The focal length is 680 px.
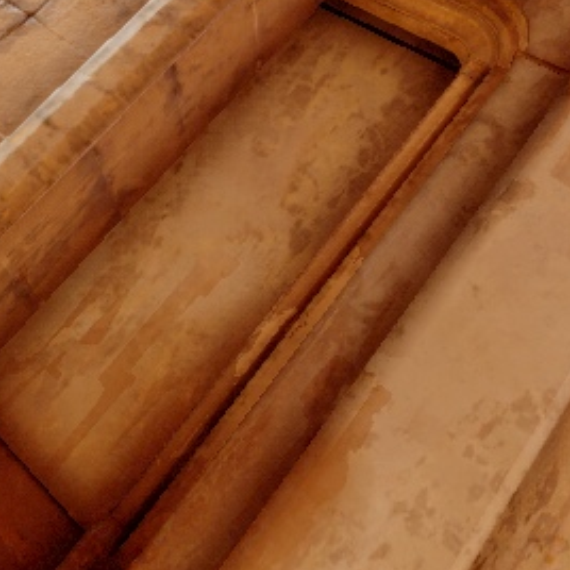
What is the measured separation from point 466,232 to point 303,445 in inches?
47.5

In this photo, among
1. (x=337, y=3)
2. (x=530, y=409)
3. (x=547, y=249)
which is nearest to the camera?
(x=530, y=409)

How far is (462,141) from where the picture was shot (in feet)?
12.0

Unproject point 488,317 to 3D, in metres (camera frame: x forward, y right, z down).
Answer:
(3.21, 0.81, 0.10)

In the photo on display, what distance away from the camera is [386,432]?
3.04 metres

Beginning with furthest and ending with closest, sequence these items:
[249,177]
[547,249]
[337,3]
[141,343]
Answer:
[337,3], [249,177], [141,343], [547,249]

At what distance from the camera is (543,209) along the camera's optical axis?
3379 millimetres

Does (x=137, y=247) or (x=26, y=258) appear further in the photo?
(x=137, y=247)

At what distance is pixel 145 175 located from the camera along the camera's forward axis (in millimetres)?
3747

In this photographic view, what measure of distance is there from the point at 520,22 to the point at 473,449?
2356 mm

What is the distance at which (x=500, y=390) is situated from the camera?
3109 millimetres

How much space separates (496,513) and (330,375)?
75 cm

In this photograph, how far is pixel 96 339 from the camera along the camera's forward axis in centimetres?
360

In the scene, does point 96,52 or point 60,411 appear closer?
point 96,52

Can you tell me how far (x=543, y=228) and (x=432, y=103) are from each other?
44.8 inches

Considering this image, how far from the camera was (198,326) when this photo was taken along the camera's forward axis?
11.9 feet

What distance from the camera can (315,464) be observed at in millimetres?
2987

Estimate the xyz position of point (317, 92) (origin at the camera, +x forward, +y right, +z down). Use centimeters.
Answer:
(414, 20, -118)

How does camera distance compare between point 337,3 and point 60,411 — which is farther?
point 337,3

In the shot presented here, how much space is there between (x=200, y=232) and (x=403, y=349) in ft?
4.16

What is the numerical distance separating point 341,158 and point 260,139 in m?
0.47

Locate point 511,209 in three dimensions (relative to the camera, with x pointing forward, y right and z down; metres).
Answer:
(3.38, 0.99, -0.38)

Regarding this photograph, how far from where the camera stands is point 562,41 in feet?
12.6
